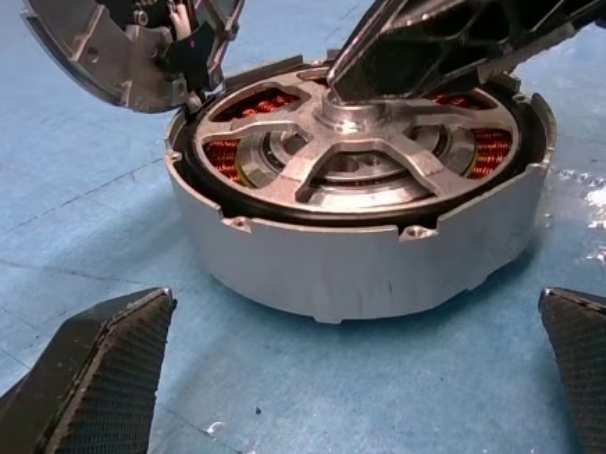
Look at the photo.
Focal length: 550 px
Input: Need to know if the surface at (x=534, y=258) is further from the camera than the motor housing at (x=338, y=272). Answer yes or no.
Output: Yes.
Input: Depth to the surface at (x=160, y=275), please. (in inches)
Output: 5.9 inches.
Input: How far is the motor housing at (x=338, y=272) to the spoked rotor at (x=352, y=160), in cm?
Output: 3.4 centimetres.
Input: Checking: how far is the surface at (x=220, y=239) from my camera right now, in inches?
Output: 4.6 inches.
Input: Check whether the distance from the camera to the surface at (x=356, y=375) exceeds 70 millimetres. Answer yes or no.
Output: Yes.
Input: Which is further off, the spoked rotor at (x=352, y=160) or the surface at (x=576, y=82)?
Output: The surface at (x=576, y=82).
